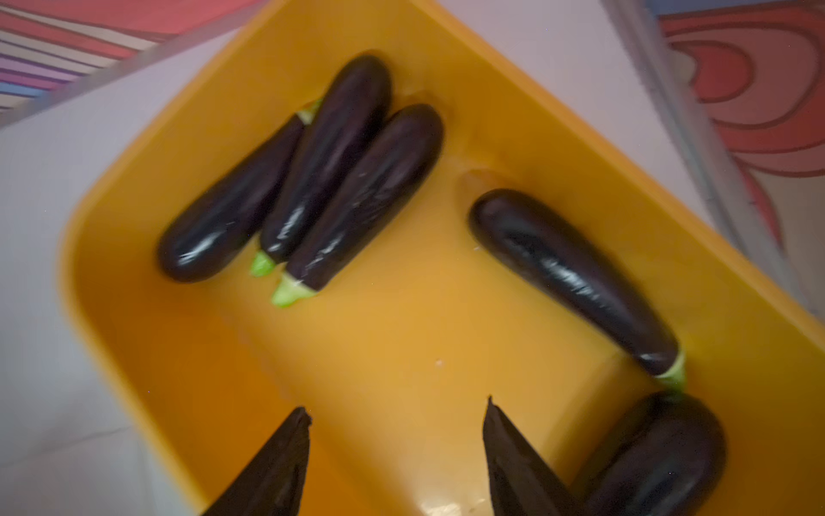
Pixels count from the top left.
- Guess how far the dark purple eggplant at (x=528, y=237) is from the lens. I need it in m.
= 0.164
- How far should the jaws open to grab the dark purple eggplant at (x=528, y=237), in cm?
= 3.4
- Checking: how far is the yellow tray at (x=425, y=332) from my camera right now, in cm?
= 19.8
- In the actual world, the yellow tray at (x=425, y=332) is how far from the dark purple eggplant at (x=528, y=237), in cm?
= 8.7
